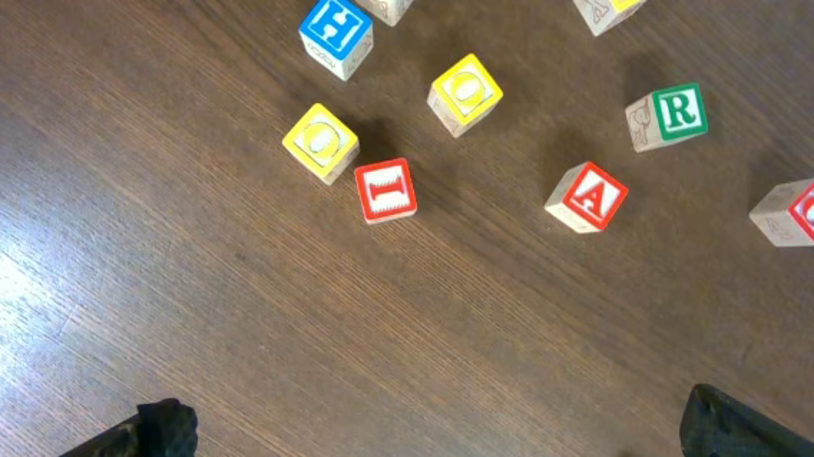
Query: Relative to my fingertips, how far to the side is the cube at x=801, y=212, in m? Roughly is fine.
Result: 0.23 m right.
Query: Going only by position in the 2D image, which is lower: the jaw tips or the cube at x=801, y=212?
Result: The jaw tips.
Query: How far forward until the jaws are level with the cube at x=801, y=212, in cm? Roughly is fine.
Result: 19 cm.
